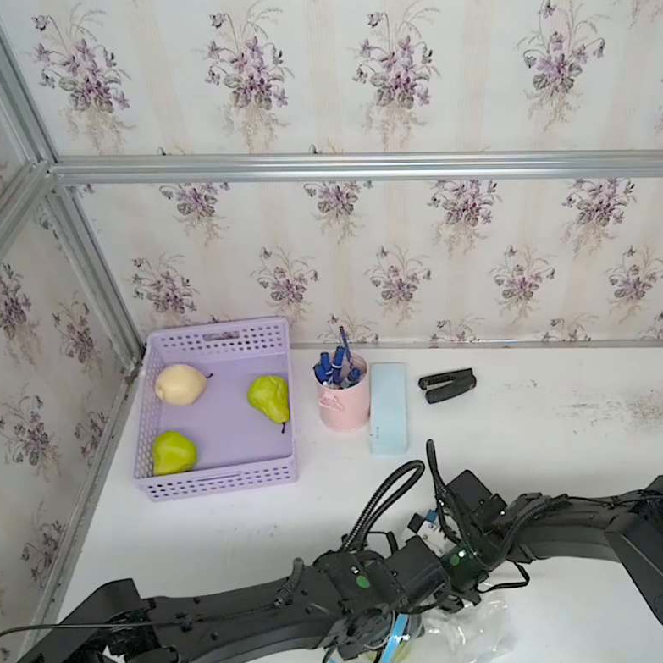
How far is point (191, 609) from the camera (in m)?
0.48
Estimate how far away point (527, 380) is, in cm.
117.6
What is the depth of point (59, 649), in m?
0.45
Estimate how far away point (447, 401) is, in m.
1.14
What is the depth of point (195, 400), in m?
1.11
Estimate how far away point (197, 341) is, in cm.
115.8
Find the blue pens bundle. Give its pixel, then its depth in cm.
(339, 369), 107.4 cm
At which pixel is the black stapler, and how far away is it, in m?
(448, 383), 1.134 m
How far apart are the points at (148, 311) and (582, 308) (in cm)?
84.7
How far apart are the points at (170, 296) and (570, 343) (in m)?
0.79
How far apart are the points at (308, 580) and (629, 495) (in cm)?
31.4
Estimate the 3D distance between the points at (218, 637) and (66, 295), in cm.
80.7
